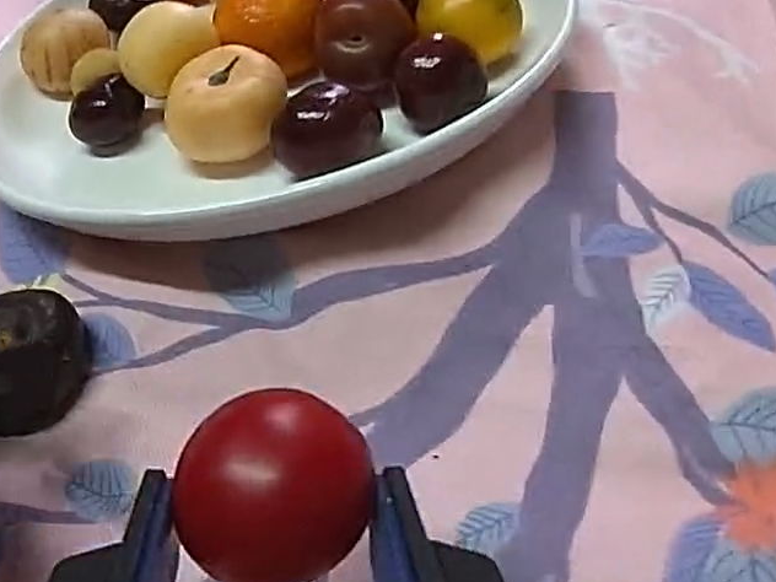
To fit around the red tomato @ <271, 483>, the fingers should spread 3 centimeters.
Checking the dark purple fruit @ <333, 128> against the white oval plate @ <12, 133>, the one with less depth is the dark purple fruit.
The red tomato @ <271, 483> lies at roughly 11 centimeters from the camera.
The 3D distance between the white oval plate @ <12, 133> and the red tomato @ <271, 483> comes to 25 centimeters.
